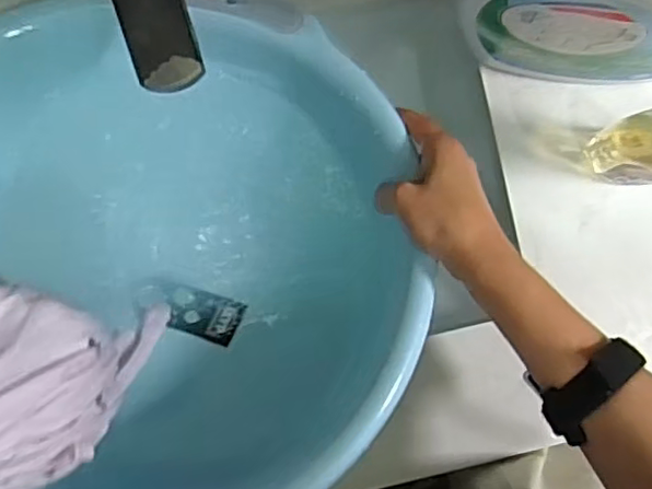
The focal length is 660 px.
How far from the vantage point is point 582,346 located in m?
0.34

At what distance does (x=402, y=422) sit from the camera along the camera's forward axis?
532mm

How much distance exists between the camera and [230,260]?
1.805ft

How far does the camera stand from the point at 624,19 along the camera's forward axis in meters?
0.34

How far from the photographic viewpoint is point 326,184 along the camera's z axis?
20.91 inches

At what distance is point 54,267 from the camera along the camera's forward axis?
543mm

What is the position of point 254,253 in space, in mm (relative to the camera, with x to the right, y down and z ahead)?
(-52, 7, 548)

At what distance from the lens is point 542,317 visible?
354 millimetres

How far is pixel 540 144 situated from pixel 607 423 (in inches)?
10.15

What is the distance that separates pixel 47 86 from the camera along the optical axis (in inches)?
20.66

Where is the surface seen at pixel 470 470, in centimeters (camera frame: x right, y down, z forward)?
(12.2, 19.1, 54.4)

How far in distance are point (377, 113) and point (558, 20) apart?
0.14 metres

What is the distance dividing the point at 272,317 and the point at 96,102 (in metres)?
0.20

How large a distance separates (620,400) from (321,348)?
0.26m

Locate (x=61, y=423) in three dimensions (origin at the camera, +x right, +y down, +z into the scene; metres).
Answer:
(-0.138, 0.097, 0.397)

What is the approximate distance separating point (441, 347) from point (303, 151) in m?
0.19

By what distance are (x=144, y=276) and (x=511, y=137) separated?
0.999 ft

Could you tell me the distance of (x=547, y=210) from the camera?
521 millimetres
